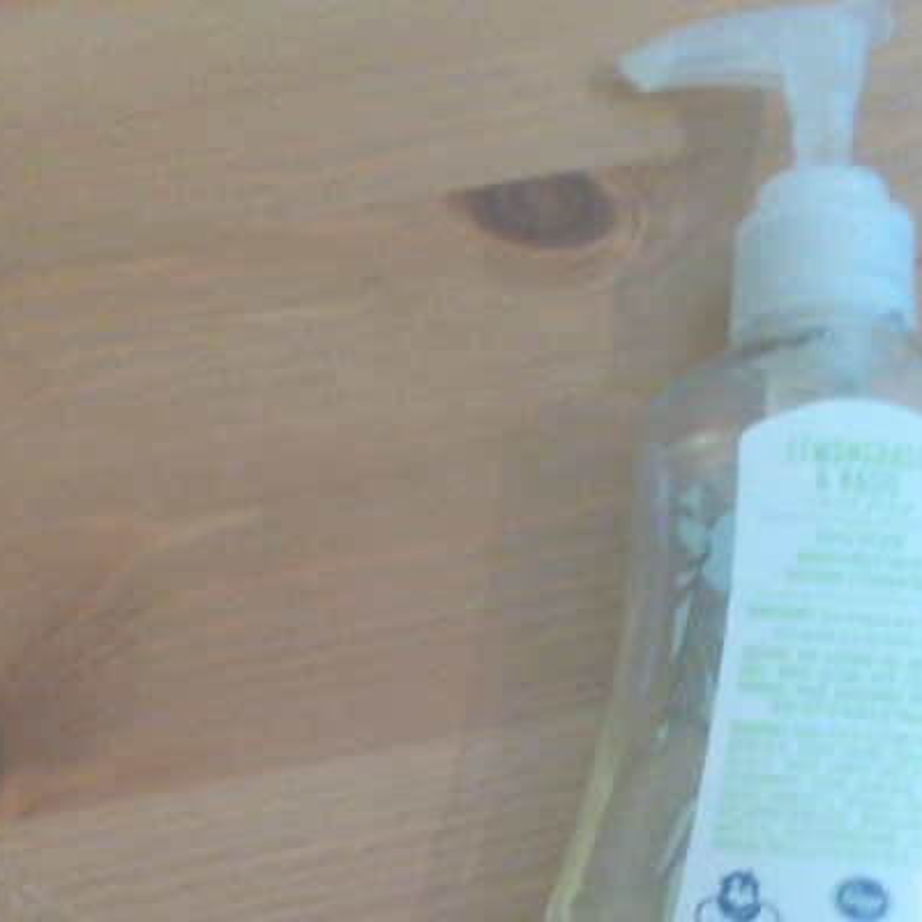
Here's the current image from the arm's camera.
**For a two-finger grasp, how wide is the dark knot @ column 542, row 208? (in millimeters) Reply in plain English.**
The dark knot @ column 542, row 208 is approximately 13 millimeters in width.

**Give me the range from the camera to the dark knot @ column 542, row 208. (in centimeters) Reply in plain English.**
Measured from the camera, the dark knot @ column 542, row 208 is 24.2 centimeters away.

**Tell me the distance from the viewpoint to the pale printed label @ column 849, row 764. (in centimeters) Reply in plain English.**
The z-distance from the camera to the pale printed label @ column 849, row 764 is 17.6 centimeters.

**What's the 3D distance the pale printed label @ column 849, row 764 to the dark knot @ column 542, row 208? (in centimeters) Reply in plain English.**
The real-world distance between the pale printed label @ column 849, row 764 and the dark knot @ column 542, row 208 is approximately 11.4 centimeters.

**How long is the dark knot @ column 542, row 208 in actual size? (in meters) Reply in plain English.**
Physically, the dark knot @ column 542, row 208 is about 0.024 meters in length.

